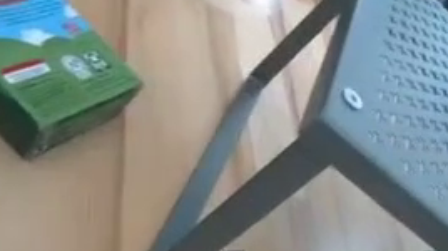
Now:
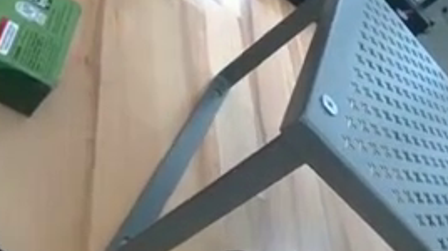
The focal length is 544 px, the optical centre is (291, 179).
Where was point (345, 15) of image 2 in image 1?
[370, 0]
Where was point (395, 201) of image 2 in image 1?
[435, 198]
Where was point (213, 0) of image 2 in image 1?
[240, 0]
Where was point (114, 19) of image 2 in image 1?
[138, 29]
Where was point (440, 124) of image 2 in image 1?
out of view
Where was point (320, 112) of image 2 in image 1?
[342, 109]
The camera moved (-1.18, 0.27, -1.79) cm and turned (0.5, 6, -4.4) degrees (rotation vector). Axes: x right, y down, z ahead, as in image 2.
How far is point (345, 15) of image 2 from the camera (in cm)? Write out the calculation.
In image 1: (370, 0)
Lens distortion: small
With the camera's turn undone = (370, 0) rotated by (-0.5, -6, 4.4) degrees = (325, 11)
Parallax in x = 325 - 345 = -20 px
Pixels from centre = 325 - 291 = 34 px
Depth = (focal length * move right - pixels from centre * move ahead) / parallax = (544 * (-1.18) - 34 * (-1.79)) / (-20) = (-641.92 - (-60.86)) / (-20) = -581.06 / (-20) = 29.1 cm
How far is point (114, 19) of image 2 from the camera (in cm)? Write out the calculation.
In image 1: (138, 29)
Lens distortion: small
With the camera's turn undone = (138, 29) rotated by (-0.5, -6, 4.4) degrees = (87, 15)
Parallax in x = 87 - 114 = -27 px
Pixels from centre = 87 - 291 = -204 px
Depth = (focal length * move right - pixels from centre * move ahead) / parallax = (544 * (-1.18) - (-204) * (-1.79)) / (-27) = (-641.92 - 365.16) / (-27) = -1007.08 / (-27) = 37.3 cm
